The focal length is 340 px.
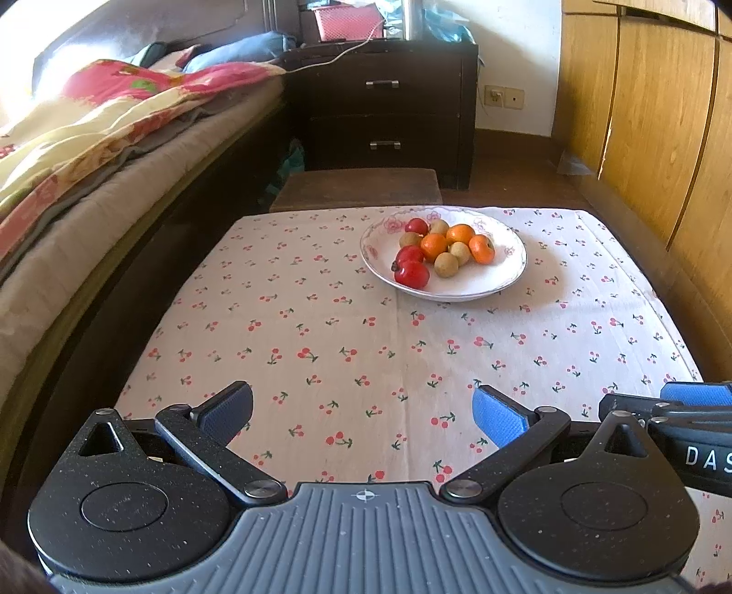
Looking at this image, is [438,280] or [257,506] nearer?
[257,506]

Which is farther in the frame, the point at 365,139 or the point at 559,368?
the point at 365,139

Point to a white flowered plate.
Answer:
(481,288)

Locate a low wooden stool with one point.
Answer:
(357, 190)

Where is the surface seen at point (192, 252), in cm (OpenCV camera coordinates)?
(-25.6, -8.4, 45.9)

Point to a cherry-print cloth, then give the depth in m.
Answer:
(366, 347), 0.310 m

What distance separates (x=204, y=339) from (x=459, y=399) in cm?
24.9

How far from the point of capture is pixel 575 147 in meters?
1.04

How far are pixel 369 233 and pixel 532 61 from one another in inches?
51.29

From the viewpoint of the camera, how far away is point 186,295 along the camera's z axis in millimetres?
373

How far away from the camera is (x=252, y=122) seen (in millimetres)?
687

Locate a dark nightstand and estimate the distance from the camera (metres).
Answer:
(389, 114), 0.910 metres

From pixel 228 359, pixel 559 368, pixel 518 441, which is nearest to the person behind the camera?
pixel 518 441

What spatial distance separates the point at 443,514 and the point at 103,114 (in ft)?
2.08

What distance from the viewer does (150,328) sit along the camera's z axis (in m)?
0.35

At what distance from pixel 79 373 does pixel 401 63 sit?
1.01 m

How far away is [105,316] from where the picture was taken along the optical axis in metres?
0.28

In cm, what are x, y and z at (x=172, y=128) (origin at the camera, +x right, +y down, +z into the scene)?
(-30.6, -28.9, 42.7)

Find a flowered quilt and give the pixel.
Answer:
(92, 128)

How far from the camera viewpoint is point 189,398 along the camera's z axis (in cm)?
27.0

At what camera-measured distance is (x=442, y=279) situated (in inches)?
14.33

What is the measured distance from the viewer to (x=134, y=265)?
33.3cm
